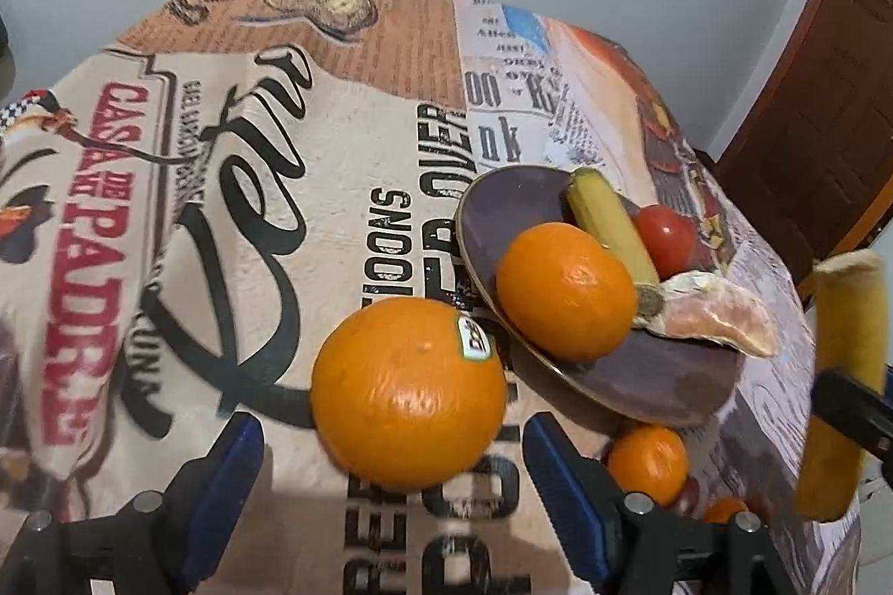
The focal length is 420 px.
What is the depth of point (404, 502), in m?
0.142
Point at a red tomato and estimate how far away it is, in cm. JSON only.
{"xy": [670, 237], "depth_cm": 21.1}
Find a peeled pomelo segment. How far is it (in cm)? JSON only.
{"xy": [703, 304], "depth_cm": 19.5}
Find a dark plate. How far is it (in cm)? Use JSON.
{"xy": [658, 381], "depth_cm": 17.9}
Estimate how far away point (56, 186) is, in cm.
16.2
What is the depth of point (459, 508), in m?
0.143
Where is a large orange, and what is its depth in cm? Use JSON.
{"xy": [406, 381], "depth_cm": 11.9}
